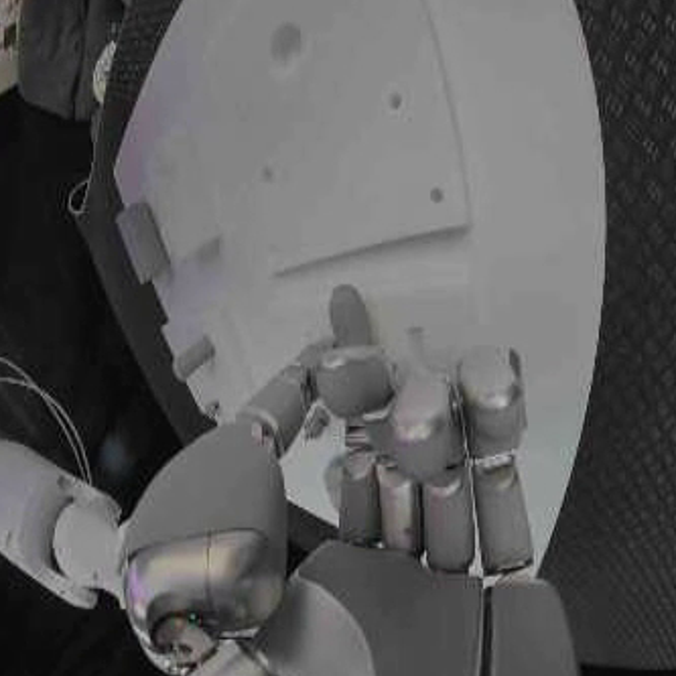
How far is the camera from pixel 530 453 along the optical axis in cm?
11.6

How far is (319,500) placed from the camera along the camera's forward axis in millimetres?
261

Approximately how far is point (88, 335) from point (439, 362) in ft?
3.468

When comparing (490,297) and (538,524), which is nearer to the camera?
(490,297)

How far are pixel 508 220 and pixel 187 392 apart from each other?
40.0 cm

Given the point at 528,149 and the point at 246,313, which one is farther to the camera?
the point at 246,313

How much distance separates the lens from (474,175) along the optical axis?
0.090 metres

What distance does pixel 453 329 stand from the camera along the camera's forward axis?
110 mm

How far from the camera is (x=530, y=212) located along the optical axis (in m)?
0.083

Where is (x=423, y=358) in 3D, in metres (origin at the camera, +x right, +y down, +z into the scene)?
(0.039, 0.007, 0.122)

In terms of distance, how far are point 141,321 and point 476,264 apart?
0.451 metres

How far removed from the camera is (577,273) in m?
0.079

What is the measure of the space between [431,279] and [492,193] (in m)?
0.036

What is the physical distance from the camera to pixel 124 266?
33.0 cm

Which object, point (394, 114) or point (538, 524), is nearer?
point (394, 114)

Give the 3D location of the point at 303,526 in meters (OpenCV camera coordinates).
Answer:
(-0.047, 0.205, 0.336)

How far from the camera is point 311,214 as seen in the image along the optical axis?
126 mm

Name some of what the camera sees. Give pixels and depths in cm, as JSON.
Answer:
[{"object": "board", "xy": [315, 124], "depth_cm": 10.7}]
